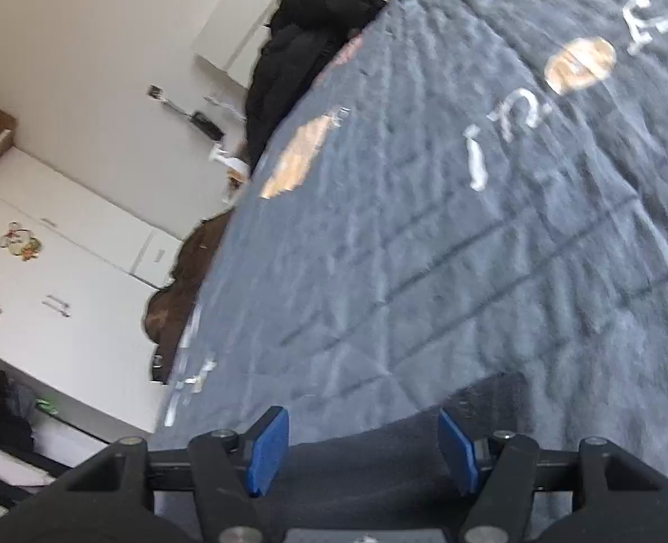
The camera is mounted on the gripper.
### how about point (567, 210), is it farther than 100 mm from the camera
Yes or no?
Yes.

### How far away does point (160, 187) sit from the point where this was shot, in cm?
It's about 218 cm away.

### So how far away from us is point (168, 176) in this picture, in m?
I'd say 2.12 m.

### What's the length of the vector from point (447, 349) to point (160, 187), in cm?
Close to 228 cm.

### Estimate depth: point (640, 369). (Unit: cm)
I'd say 11 cm.

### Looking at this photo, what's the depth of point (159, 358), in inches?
Maybe 47 in.

